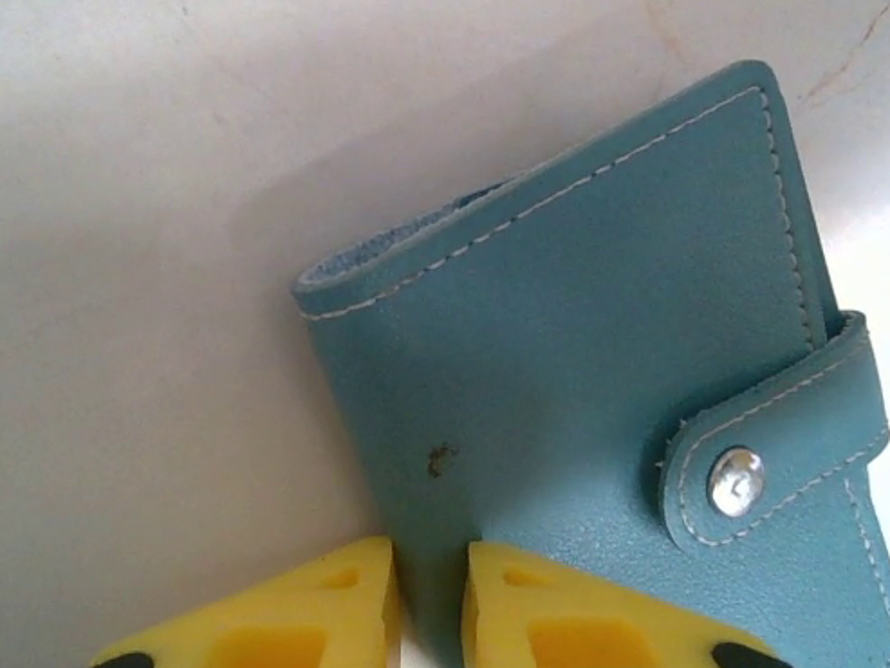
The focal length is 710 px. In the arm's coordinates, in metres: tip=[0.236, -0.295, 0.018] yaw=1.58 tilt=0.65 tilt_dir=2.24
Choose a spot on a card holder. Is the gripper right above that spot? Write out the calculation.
Card holder: pixel (602, 403)
Where the gripper would land: (431, 575)
Offset right in the image: about 0.016 m
Offset up in the image: about 0.024 m
Image right, in the arm's axes = (cos(yaw), sin(yaw)) = (cos(1.58), sin(1.58)) = (-0.009, 1.000)
Image up, in the arm's axes = (-sin(yaw), cos(yaw)) = (-1.000, -0.009)
Move = offset right * image right + offset up * image up = 0.016 * (-0.009, 1.000) + 0.024 * (-1.000, -0.009) = (-0.024, 0.016) m
New position = tip + move = (0.236, -0.295) + (-0.024, 0.016) = (0.212, -0.279) m
Length of the move = sqrt((-0.024)^2 + 0.016^2) = 0.029 m
Lined up (within 0.02 m)? 0.029 >= 0.02, so no
